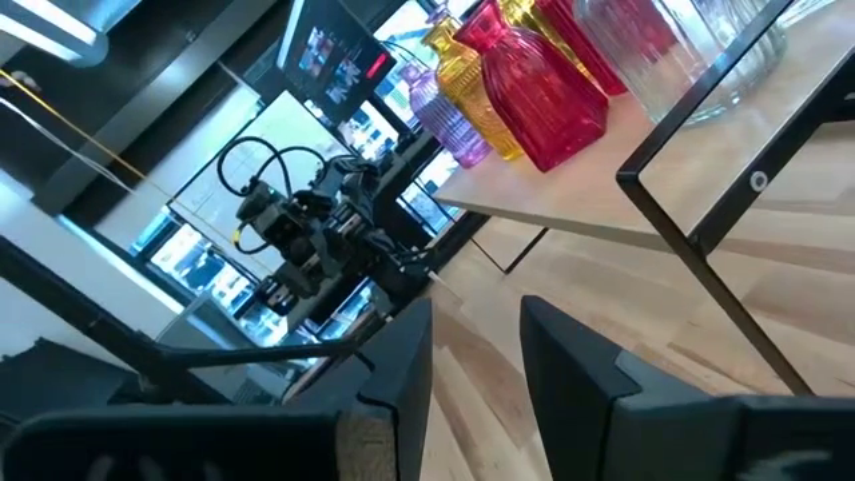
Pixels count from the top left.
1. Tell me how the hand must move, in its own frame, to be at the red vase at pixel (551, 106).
The hand-frame displacement from the fingertips to the red vase at pixel (551, 106) is 2.4 inches to the right, 1.6 inches up and 7.6 inches forward.
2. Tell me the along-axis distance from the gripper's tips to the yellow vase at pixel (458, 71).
11.7 inches in the pointing direction.
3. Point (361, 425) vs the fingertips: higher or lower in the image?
In the image, point (361, 425) appears lower than the fingertips.
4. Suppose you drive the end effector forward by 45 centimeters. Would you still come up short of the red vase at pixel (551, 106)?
No
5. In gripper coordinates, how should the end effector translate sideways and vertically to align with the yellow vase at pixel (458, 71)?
You'd move 0.3 inches to the right and 2.4 inches up.
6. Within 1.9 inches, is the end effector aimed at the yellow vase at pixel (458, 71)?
No
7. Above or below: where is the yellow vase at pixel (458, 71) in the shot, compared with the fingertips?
The yellow vase at pixel (458, 71) appears above the fingertips in the shot.
